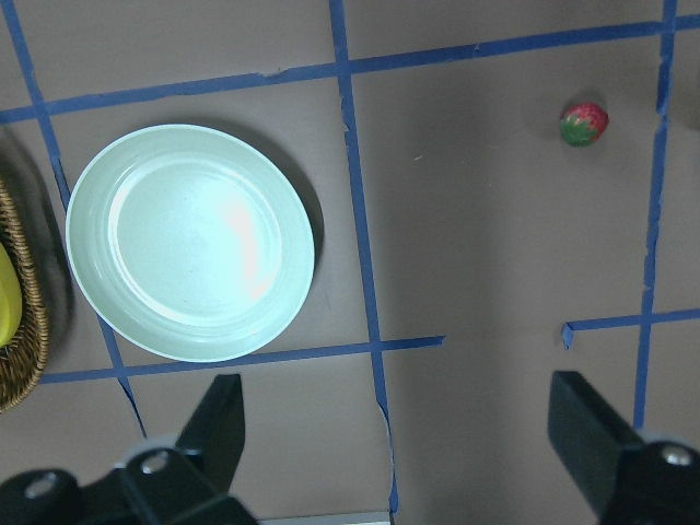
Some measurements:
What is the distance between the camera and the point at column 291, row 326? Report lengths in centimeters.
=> 45.6 centimeters
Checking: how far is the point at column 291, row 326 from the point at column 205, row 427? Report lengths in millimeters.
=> 344 millimeters
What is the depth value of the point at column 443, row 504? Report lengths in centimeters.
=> 52.2 centimeters
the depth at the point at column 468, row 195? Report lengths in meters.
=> 0.414 meters
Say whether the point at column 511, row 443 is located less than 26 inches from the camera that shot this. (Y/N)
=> Y
